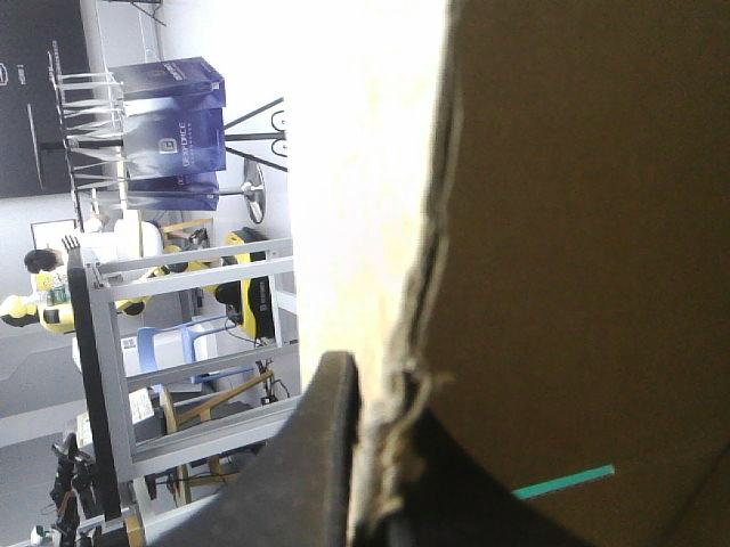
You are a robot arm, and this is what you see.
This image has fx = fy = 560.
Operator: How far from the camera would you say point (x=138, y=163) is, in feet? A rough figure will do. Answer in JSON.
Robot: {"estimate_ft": 9}
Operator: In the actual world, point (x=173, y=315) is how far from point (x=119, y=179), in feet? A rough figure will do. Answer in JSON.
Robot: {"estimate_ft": 10}
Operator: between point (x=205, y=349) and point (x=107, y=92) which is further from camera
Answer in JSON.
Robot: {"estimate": "point (x=205, y=349)"}
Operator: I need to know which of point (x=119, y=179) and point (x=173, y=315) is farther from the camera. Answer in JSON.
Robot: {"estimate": "point (x=173, y=315)"}
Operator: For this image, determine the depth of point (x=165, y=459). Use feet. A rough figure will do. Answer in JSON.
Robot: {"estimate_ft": 7}
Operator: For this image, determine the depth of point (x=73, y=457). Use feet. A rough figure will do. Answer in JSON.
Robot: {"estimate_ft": 8}
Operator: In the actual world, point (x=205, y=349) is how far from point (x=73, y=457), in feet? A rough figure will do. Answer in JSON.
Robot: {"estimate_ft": 8}
